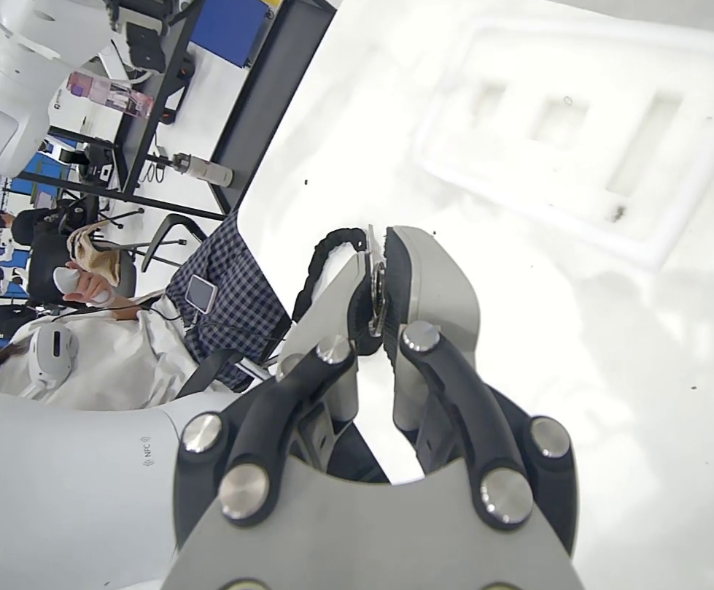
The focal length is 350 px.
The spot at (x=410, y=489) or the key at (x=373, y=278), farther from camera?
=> It would be the key at (x=373, y=278).
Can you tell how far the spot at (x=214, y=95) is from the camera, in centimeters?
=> 236.8 cm from the camera.
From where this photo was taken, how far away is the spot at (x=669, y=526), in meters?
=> I'd estimate 0.282 m.
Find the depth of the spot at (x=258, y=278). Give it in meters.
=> It's roughly 0.853 m from the lens.
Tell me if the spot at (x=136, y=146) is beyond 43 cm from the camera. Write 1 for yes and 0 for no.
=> 1
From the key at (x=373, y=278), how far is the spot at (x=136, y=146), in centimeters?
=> Looks like 122.4 cm.
